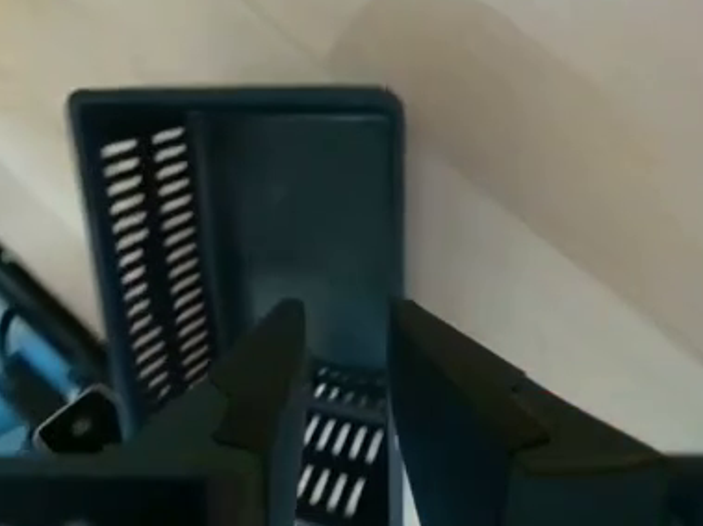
jaw tip to the black basket at (x=245, y=176) distance: 140 millimeters
